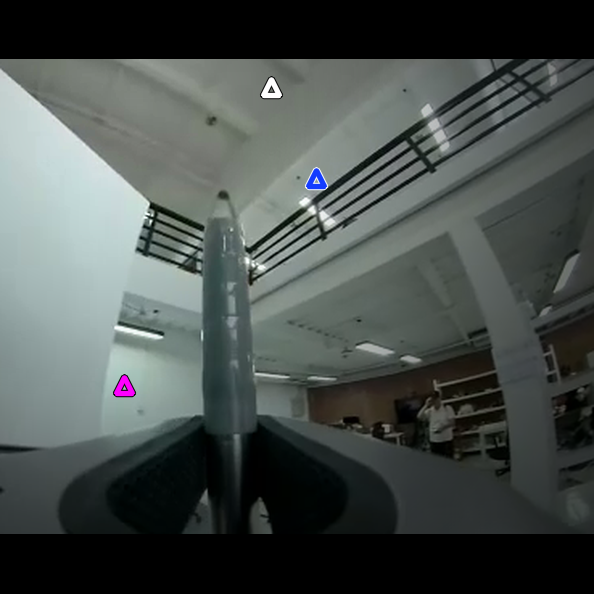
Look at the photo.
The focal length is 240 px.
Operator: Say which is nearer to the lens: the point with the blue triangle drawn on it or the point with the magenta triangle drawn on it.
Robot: the point with the magenta triangle drawn on it
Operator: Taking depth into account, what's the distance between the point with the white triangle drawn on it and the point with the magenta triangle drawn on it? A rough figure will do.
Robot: 17 ft
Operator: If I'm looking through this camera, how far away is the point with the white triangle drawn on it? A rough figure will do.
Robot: 12 ft
